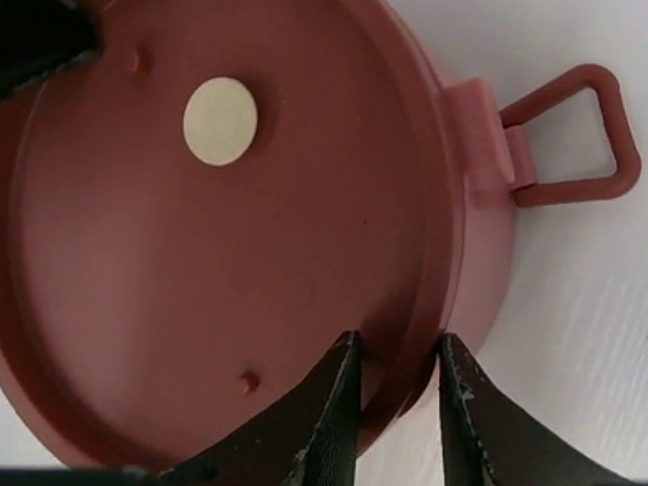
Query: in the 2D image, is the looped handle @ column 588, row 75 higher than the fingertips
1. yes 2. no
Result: 1. yes
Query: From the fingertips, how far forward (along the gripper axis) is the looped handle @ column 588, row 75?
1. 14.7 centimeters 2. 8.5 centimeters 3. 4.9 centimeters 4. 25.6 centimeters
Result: 2. 8.5 centimeters
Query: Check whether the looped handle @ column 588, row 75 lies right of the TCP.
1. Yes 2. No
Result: 1. Yes
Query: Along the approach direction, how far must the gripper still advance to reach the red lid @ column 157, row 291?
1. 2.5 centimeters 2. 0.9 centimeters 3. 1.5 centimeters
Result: 1. 2.5 centimeters
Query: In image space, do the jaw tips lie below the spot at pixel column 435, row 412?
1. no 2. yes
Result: 1. no
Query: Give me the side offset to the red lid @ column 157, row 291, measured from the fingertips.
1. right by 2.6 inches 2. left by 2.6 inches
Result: 2. left by 2.6 inches
